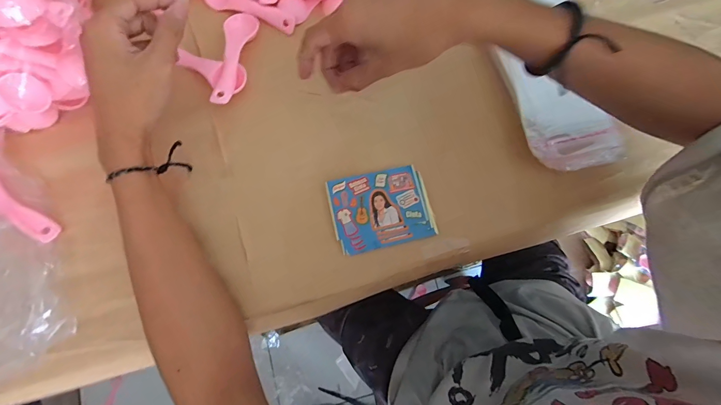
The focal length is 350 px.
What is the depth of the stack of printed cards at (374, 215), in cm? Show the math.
Opposite edges: (332, 220), (427, 197)
Physical size parallel to the image plane: about 10.0 cm
Size in pixels = sqrt((427 - 332)^2 + (220 - 197)^2) = 98 px
Distance = focal length * physical size / size in pixels = 350 * 10.0 / 98 = 35.7 cm
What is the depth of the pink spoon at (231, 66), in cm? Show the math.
Opposite edges: (244, 13), (222, 104)
Physical size parallel to the image plane: about 9.8 cm
Size in pixels = sqrt((244 - 222)^2 + (104 - 13)^2) = 94 px
Distance = focal length * physical size / size in pixels = 350 * 9.8 / 94 = 36.5 cm
